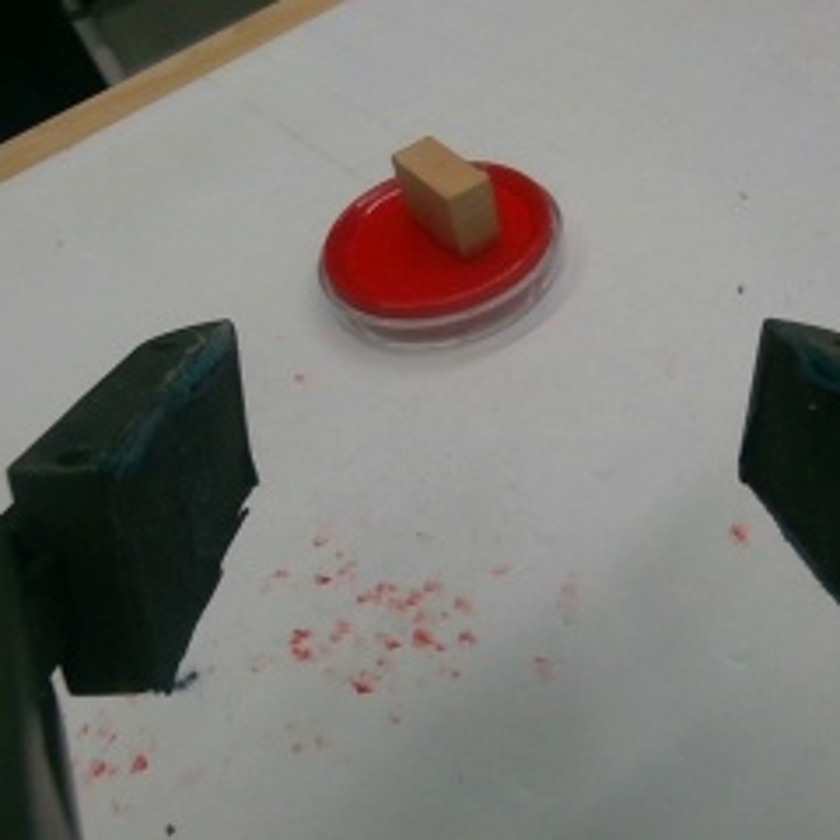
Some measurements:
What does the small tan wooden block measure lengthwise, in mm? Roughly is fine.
40
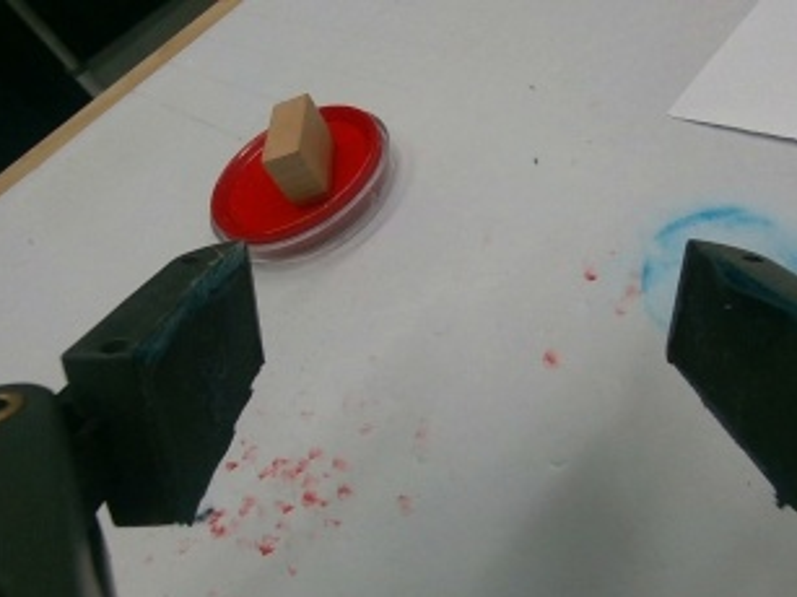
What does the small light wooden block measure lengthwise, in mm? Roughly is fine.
41
